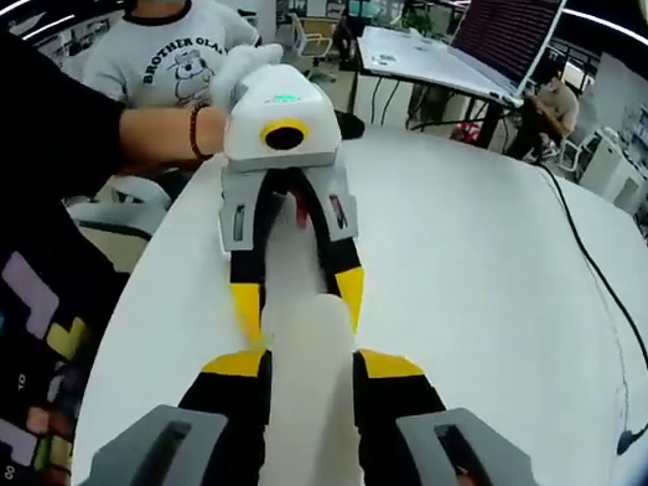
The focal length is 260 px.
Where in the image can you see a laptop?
(513, 24)

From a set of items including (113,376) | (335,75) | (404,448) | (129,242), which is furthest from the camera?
(335,75)

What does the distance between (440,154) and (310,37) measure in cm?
282.9

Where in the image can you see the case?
(309, 433)

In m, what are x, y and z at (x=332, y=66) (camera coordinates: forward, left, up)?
(2.878, -0.136, 2.328)

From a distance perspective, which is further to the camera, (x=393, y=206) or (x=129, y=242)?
(x=129, y=242)

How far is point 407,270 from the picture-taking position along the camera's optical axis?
22.2cm

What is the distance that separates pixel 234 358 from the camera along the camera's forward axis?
93 millimetres

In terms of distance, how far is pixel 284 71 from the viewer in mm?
130

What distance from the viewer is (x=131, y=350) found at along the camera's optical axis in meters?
0.152

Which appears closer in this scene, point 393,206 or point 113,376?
point 113,376

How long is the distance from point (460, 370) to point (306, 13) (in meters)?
5.200

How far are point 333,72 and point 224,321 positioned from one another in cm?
332.0

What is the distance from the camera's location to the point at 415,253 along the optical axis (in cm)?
23.4

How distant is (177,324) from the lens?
0.173 metres

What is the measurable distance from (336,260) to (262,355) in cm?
9.3

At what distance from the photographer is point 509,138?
59.95 inches

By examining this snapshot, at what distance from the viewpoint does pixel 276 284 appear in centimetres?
20.4

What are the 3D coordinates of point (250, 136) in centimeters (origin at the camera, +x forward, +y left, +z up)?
(14.0, 4.3, 6.2)
